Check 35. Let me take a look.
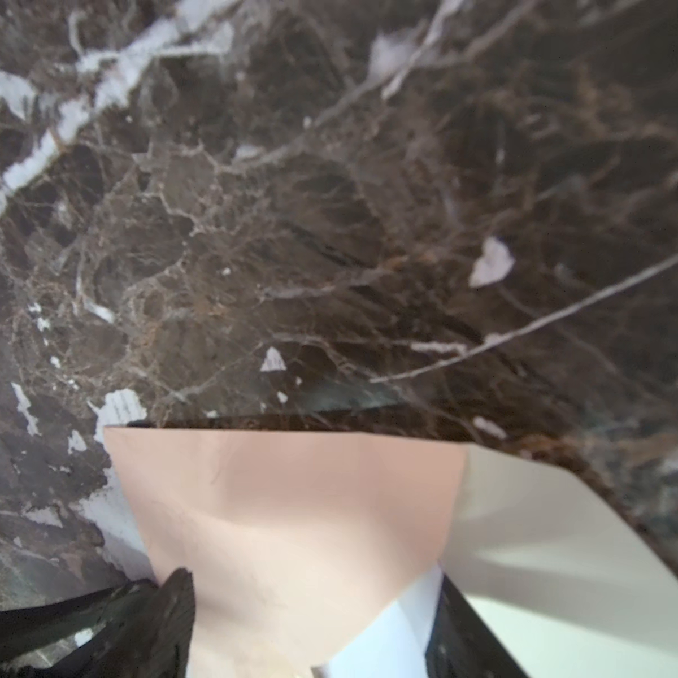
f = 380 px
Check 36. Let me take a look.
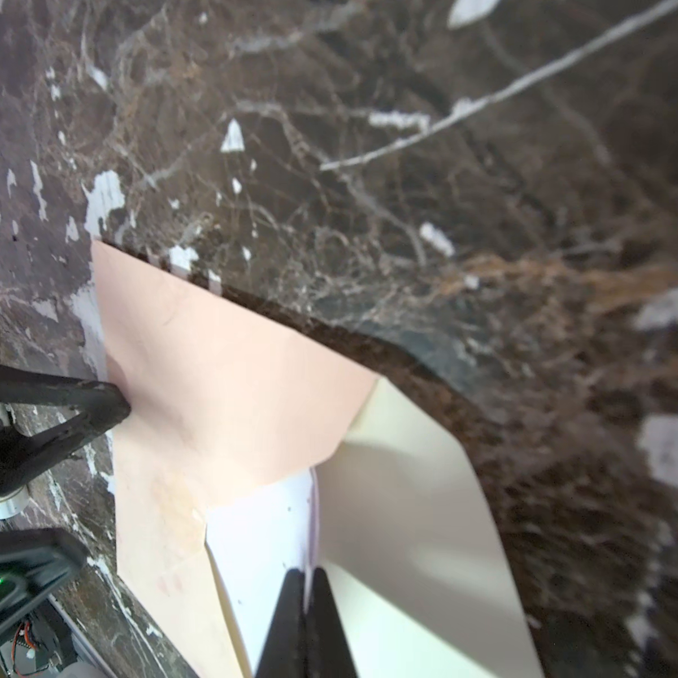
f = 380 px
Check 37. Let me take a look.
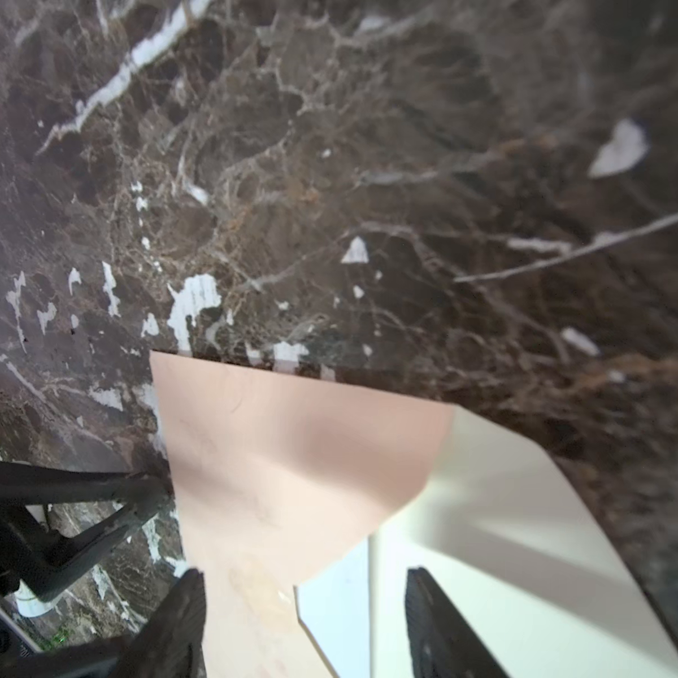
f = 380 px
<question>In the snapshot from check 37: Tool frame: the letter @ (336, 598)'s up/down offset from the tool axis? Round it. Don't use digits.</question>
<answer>down four centimetres</answer>
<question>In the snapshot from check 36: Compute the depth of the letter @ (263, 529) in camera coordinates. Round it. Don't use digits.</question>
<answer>eleven centimetres</answer>
